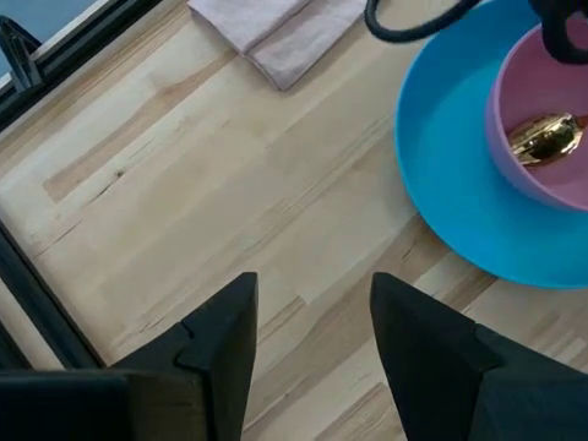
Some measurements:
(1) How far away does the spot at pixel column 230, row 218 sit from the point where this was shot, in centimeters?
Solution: About 36.5 cm
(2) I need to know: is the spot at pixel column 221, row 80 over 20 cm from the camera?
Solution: Yes
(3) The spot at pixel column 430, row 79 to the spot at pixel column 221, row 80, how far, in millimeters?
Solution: About 194 mm
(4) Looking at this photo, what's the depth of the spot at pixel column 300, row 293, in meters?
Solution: About 0.354 m
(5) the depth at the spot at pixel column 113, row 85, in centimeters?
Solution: About 38.5 cm
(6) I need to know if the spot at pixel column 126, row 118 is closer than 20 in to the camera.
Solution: Yes
